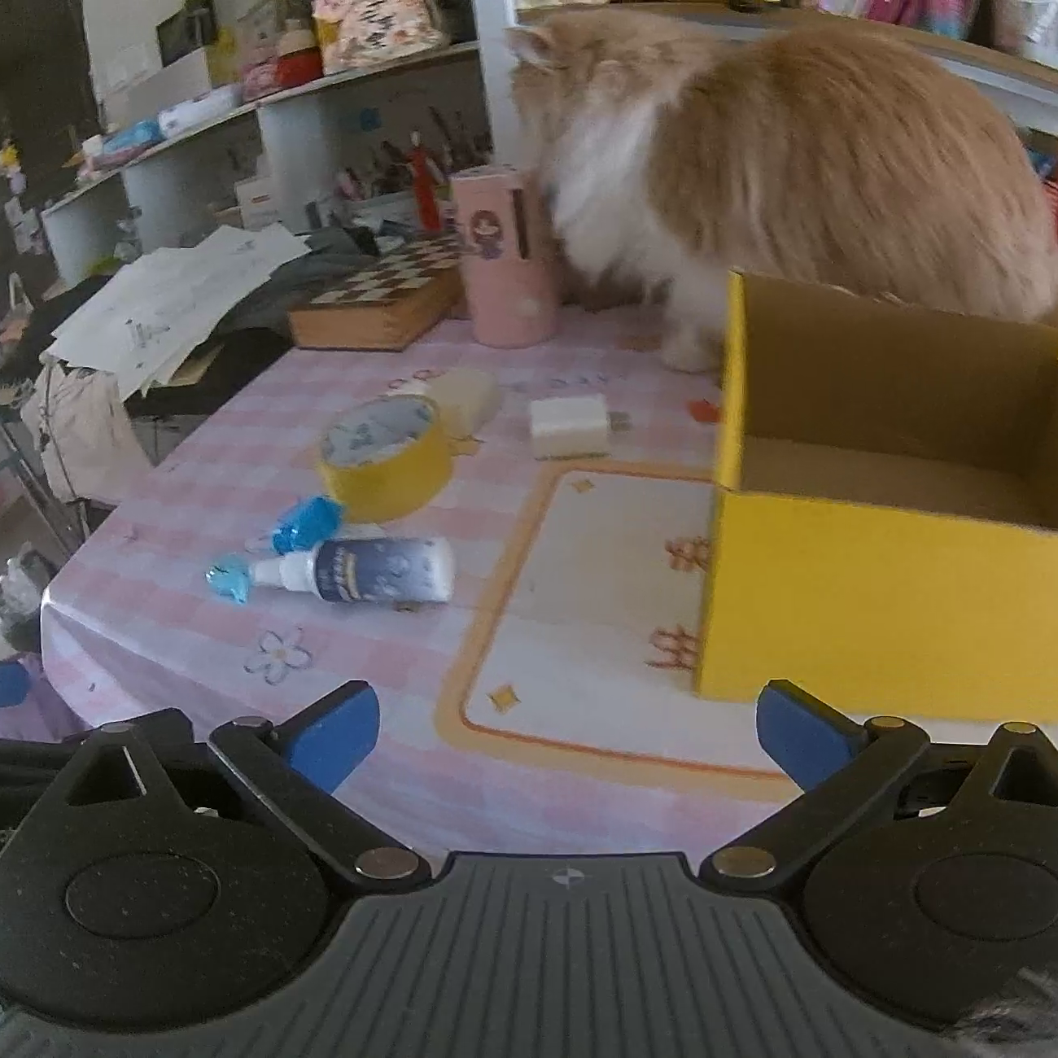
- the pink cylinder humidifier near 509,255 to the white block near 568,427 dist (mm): 197
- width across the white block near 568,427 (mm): 50
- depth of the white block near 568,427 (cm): 39
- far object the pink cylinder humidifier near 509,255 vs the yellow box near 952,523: pink cylinder humidifier
